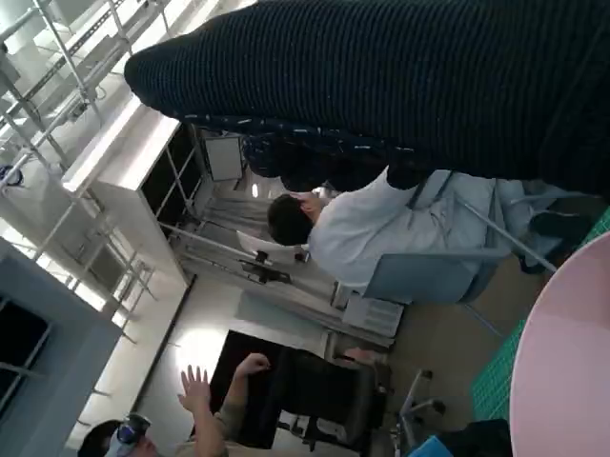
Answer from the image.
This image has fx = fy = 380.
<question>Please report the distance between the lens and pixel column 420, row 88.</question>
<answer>From where the picture was taken, pixel column 420, row 88 is about 7.8 centimeters away.</answer>
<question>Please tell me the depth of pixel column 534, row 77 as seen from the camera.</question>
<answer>Pixel column 534, row 77 sits 7.1 centimeters from the camera.</answer>
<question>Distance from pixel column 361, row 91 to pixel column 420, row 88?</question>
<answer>Taking depth into account, pixel column 420, row 88 and pixel column 361, row 91 are 1.2 centimeters apart.</answer>
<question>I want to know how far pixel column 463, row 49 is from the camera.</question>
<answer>The range from the camera to pixel column 463, row 49 is 7.4 centimeters.</answer>
